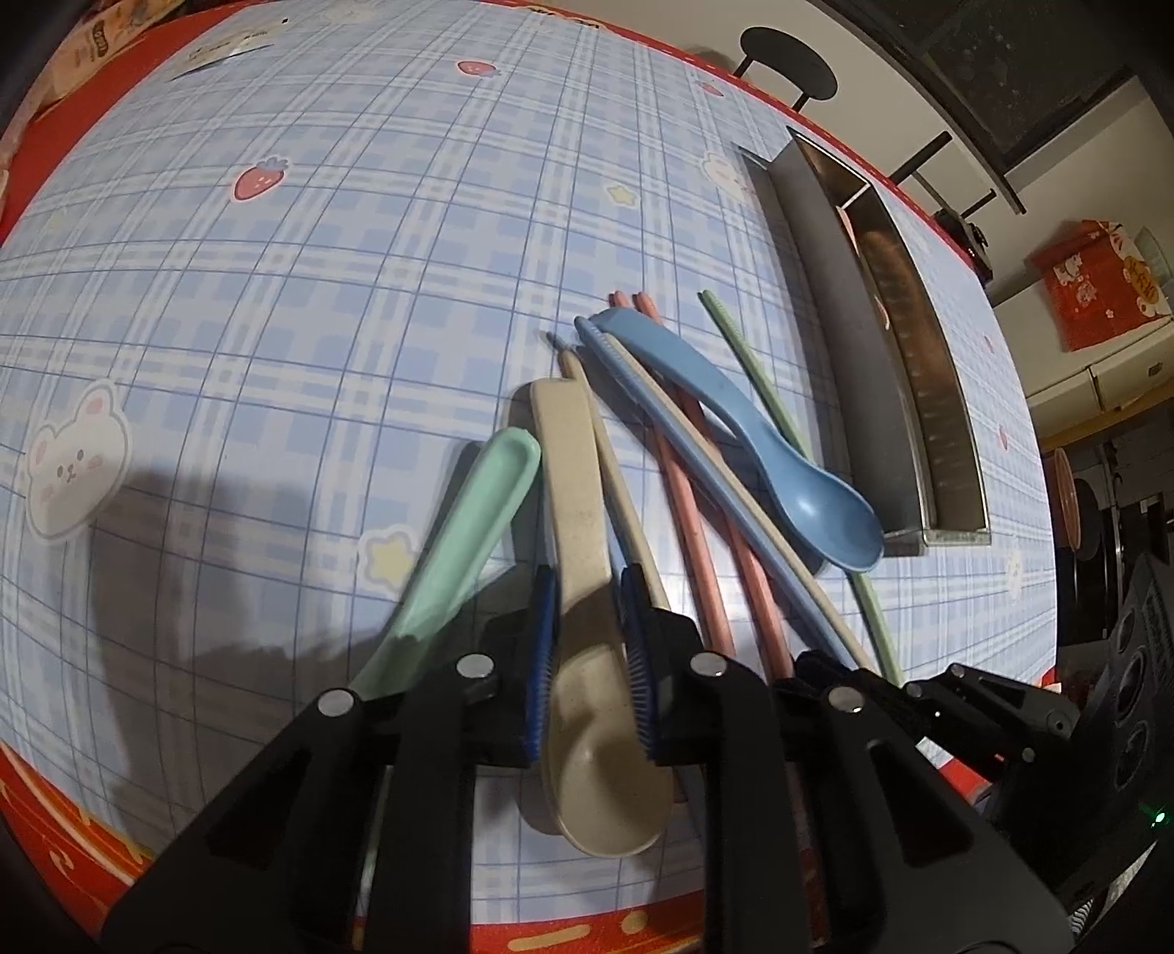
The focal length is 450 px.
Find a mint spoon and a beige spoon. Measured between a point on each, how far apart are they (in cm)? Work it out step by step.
Mint spoon: at (456, 536), depth ≈ 11.9 cm
Beige spoon: at (588, 588), depth ≈ 11.3 cm
Difference across the image ≈ 3.8 cm
Depth difference = 11.9 - 11.3 = 0.6 cm
Straight-line distance = √(difference across the image² + depth difference²) = √(3.8² + 0.6²) = 3.8 cm
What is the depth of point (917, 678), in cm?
18.1
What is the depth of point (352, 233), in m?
0.138
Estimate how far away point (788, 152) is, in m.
0.234
